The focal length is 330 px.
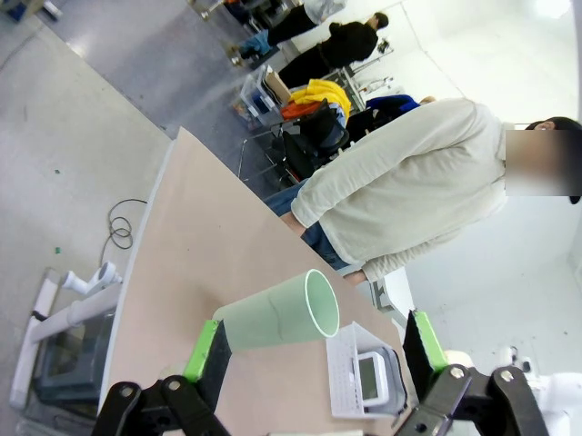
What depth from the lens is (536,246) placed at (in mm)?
2977

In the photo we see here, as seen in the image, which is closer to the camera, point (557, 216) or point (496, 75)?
point (557, 216)

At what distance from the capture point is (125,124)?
1.520 meters

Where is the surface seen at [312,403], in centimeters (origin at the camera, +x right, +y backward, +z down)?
(2.8, -57.5, 32.6)

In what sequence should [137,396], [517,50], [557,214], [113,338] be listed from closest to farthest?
[137,396]
[113,338]
[557,214]
[517,50]

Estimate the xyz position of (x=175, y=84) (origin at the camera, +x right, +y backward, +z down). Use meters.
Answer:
(-0.872, -2.061, -1.072)

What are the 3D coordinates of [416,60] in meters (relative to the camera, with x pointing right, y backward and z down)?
(2.063, -4.923, -3.037)

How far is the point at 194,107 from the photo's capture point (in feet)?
7.166

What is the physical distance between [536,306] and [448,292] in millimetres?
1121

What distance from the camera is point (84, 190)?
3.934ft

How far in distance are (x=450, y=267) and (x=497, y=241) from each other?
2.039 feet

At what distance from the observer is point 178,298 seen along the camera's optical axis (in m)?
0.404

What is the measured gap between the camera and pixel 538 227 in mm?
2840

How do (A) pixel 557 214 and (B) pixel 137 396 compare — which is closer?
(B) pixel 137 396

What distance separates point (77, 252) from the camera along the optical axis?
109.1cm

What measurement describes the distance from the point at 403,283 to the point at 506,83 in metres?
3.879

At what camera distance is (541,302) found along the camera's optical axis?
9.906 ft

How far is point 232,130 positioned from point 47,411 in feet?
7.606

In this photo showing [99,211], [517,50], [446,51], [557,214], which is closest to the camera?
[99,211]

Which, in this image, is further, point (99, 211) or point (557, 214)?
point (557, 214)

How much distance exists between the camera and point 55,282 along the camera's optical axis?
945 mm

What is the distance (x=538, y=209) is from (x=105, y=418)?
146.36 inches

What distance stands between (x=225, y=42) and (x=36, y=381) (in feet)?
11.396
